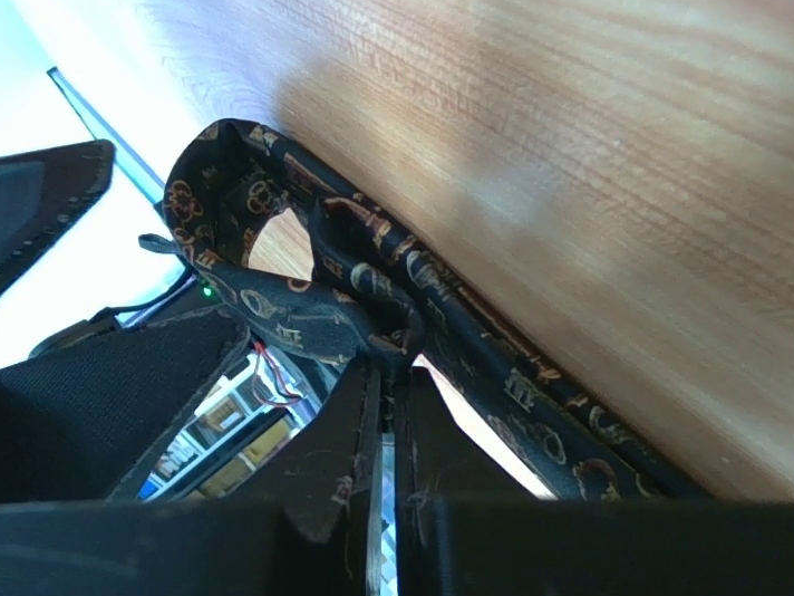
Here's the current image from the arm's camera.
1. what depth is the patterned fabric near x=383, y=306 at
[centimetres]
14.8 cm
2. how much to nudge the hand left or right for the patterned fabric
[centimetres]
Left by 0.2 cm
